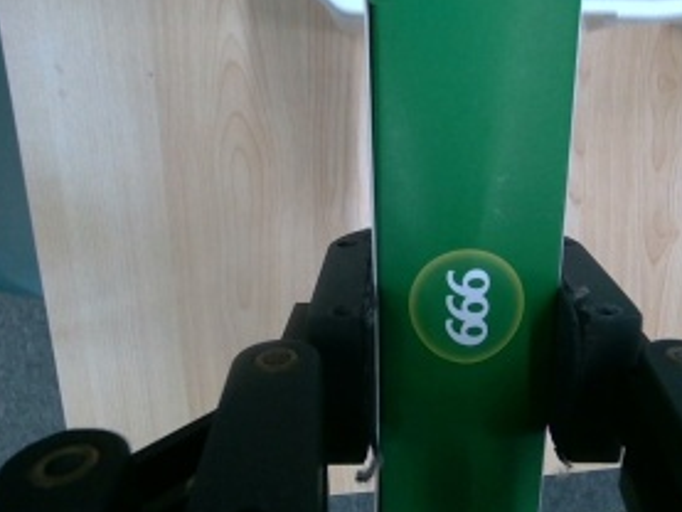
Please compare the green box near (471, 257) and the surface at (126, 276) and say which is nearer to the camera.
the green box near (471, 257)
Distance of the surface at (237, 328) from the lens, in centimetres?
37.1 cm
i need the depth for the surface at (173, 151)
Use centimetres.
34.1 cm
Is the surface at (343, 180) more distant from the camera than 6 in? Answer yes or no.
yes
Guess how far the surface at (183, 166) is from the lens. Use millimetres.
343 mm
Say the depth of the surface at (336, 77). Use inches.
13.0 in
